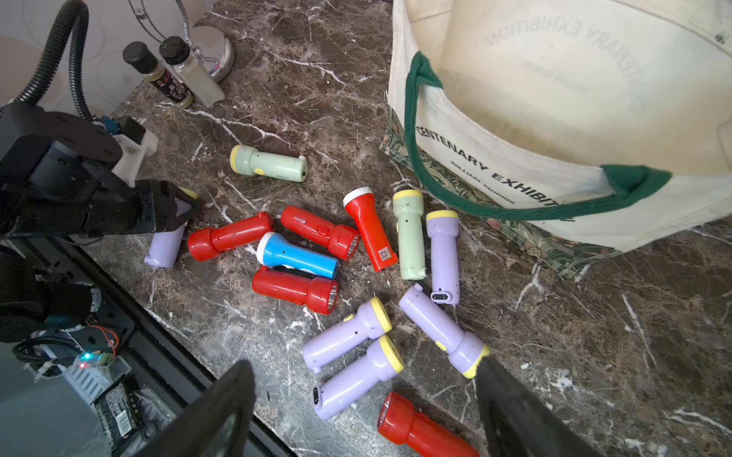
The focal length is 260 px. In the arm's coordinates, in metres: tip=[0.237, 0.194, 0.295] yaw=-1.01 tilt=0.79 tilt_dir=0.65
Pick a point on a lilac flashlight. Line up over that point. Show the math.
Lilac flashlight: pixel (367, 324)
Spot straight below the gripper: (382, 335)
Offset right in the image ≈ -0.020 m
Offset up in the image ≈ 0.011 m
Image right, in the arm's axes = (cos(yaw), sin(yaw)) = (cos(-1.01), sin(-1.01)) = (0.532, -0.847)
Image up, in the arm's axes = (-sin(yaw), cos(yaw)) = (0.847, 0.532)
Move = offset right × image right + offset up × image up = -0.020 × (0.532, -0.847) + 0.011 × (0.847, 0.532) = (-0.001, 0.023) m
New position = tip + move = (0.237, 0.194) + (-0.001, 0.023) = (0.236, 0.217) m
Length of the move = √((-0.001)² + 0.023²) = 0.023 m
Already lined up (within 0.02 m)? 0.023 ≥ 0.02, so no
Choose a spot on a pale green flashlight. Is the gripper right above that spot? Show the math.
Pale green flashlight: pixel (250, 162)
Spot straight below the gripper: (382, 335)
Offset right in the image ≈ -0.212 m
Offset up in the image ≈ 0.243 m
Image right, in the arm's axes = (cos(yaw), sin(yaw)) = (cos(-1.01), sin(-1.01)) = (0.532, -0.847)
Image up, in the arm's axes = (-sin(yaw), cos(yaw)) = (0.847, 0.532)
Move = offset right × image right + offset up × image up = -0.212 × (0.532, -0.847) + 0.243 × (0.847, 0.532) = (0.093, 0.309) m
New position = tip + move = (0.237, 0.194) + (0.093, 0.309) = (0.330, 0.503) m
Length of the move = √(0.093² + 0.309²) = 0.323 m
Lined up (within 0.02 m)? 0.323 ≥ 0.02, so no
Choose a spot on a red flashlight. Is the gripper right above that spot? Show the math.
Red flashlight: pixel (209, 242)
Spot straight below the gripper: (382, 335)
Offset right in the image ≈ -0.257 m
Offset up in the image ≈ 0.119 m
Image right, in the arm's axes = (cos(yaw), sin(yaw)) = (cos(-1.01), sin(-1.01)) = (0.532, -0.847)
Image up, in the arm's axes = (-sin(yaw), cos(yaw)) = (0.847, 0.532)
Move = offset right × image right + offset up × image up = -0.257 × (0.532, -0.847) + 0.119 × (0.847, 0.532) = (-0.036, 0.281) m
New position = tip + move = (0.237, 0.194) + (-0.036, 0.281) = (0.201, 0.475) m
Length of the move = √((-0.036)² + 0.281²) = 0.283 m
Lined up (within 0.02 m)? 0.283 ≥ 0.02, so no
